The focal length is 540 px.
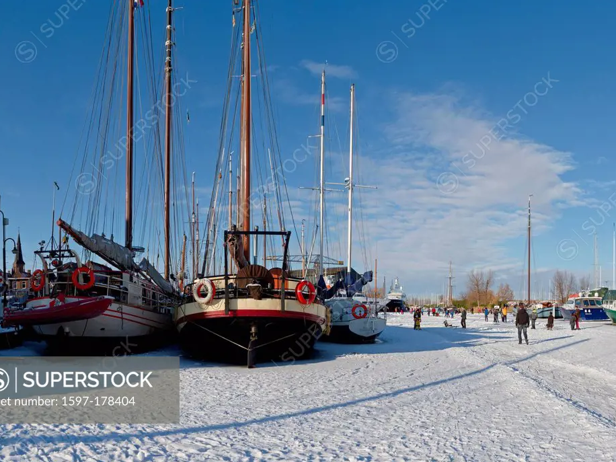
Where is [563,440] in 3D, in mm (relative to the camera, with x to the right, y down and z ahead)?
(3746, 3071, 7853)

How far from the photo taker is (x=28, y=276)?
36456 millimetres

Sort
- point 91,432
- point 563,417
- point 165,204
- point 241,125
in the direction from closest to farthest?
point 91,432 → point 563,417 → point 241,125 → point 165,204

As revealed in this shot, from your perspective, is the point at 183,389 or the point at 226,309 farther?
the point at 226,309

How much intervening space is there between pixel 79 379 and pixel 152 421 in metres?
4.75

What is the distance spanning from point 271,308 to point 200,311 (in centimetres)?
222

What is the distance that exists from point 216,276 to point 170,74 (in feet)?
55.2

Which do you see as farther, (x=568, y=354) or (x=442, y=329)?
(x=442, y=329)

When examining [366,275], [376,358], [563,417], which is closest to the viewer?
[563,417]

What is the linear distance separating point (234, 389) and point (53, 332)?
25.6 ft

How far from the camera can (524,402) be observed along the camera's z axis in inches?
423

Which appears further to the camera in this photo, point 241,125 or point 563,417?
point 241,125

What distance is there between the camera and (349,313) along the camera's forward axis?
82.9 feet

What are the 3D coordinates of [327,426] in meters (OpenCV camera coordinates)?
(0.31, 3.03, 8.36)

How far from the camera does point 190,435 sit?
7553mm

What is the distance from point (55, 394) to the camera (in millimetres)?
10404

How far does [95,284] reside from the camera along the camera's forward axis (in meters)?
16.0

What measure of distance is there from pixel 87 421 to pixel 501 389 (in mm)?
8763

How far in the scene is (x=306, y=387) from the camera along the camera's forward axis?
11985 millimetres

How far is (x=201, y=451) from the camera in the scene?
680 centimetres

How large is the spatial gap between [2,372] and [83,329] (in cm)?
336

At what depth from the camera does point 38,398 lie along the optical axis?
32.6ft

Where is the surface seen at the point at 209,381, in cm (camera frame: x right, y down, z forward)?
(-231, 353, 1265)
